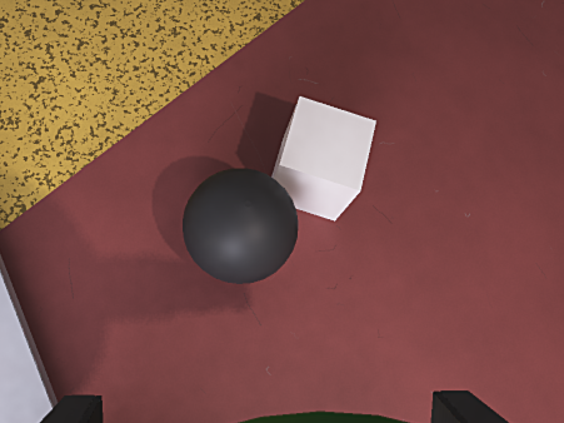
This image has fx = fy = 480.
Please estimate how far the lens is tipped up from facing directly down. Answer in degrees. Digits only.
25
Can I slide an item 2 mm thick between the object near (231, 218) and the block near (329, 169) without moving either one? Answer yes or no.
yes
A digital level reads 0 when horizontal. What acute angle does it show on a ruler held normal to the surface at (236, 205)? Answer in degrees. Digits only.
81
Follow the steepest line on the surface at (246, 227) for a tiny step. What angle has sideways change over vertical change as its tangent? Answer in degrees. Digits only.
68
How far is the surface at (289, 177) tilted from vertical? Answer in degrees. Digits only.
0
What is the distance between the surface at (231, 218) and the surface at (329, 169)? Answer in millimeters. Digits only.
61
